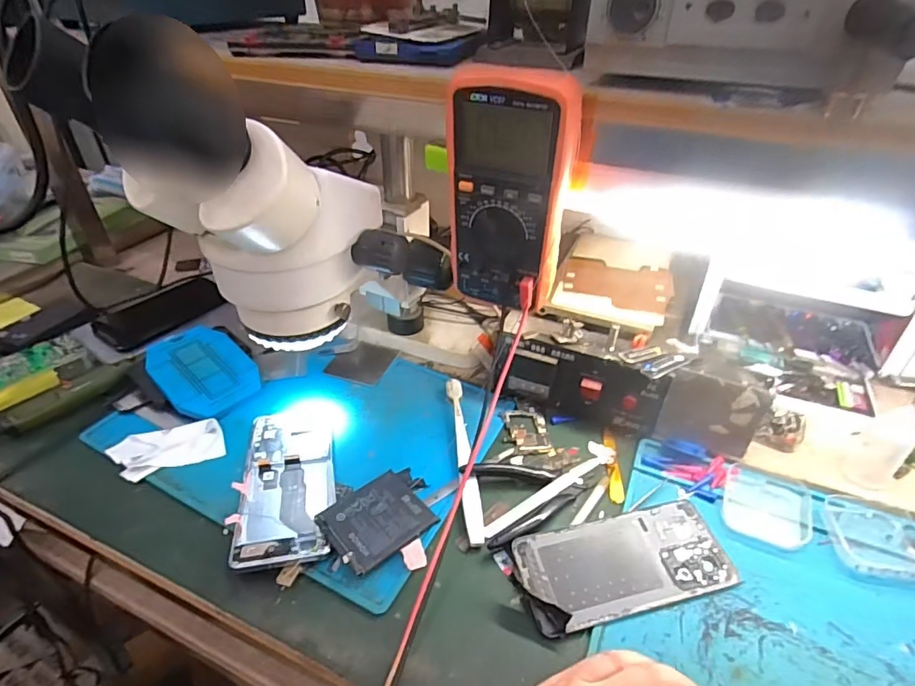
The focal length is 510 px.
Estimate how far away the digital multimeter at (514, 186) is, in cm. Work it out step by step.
Endpoints: (518, 67), (496, 306)
True size: about 18.5 cm
Apparent size = sqrt((518 - 496)^2 + (306 - 67)^2) = 240 px
Depth = focal length * true size / apparent size = 510 * 18.5 / 240 = 39.3 cm
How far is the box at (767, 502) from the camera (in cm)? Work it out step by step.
Endpoints: (723, 495), (813, 525)
True size: about 8.0 cm
Apparent size = sqrt((813 - 723)^2 + (525 - 495)^2) = 95 px
Depth = focal length * true size / apparent size = 510 * 8.0 / 95 = 42.9 cm
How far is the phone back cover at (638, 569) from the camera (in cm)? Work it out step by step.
Endpoints: (521, 592), (714, 537)
True size: about 15.4 cm
Apparent size = sqrt((714 - 521)^2 + (592 - 537)^2) = 201 px
Depth = focal length * true size / apparent size = 510 * 15.4 / 201 = 39.1 cm
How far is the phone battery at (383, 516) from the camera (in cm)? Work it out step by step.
Endpoints: (329, 544), (417, 481)
True size: about 8.8 cm
Apparent size = sqrt((417 - 329)^2 + (544 - 481)^2) = 108 px
Depth = focal length * true size / apparent size = 510 * 8.8 / 108 = 41.6 cm
